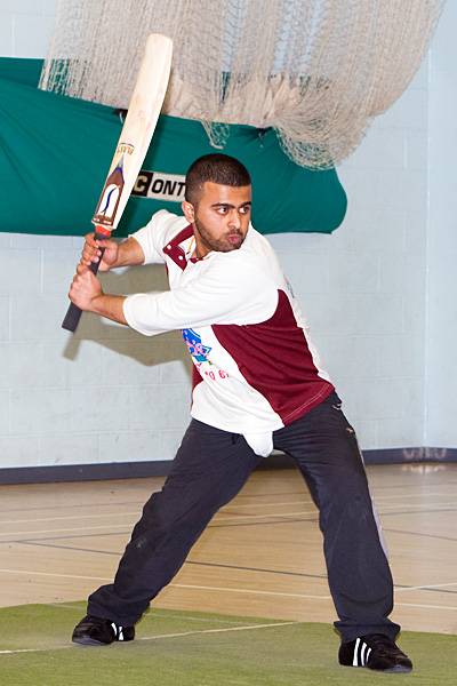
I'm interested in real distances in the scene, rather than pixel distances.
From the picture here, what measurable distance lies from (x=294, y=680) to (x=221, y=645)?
0.93 m

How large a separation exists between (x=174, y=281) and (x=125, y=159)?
1.66 ft

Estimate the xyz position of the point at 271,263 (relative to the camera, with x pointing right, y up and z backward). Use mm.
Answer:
(136, 252, -6220)

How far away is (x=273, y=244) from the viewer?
49.5 ft

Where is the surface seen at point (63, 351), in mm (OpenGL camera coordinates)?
(-1167, -61, -13837)

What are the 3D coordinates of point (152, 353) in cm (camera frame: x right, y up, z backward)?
(-56, -8, -1445)

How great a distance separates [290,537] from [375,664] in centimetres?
477

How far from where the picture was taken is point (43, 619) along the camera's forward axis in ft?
24.4

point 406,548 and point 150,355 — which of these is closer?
point 406,548

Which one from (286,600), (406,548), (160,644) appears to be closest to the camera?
(160,644)

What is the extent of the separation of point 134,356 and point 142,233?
7.60 m

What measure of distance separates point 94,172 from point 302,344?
21.7 ft

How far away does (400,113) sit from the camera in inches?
628

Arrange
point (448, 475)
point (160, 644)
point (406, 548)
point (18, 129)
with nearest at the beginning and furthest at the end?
point (160, 644) < point (406, 548) < point (18, 129) < point (448, 475)

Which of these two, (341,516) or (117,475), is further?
(117,475)

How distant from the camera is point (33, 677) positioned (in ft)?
18.8

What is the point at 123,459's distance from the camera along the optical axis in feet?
47.1

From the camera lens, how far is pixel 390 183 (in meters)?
15.9

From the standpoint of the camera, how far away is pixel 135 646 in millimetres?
6561

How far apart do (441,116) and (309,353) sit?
1018 cm

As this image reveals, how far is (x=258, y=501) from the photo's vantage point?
42.2ft

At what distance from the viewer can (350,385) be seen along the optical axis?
15790mm
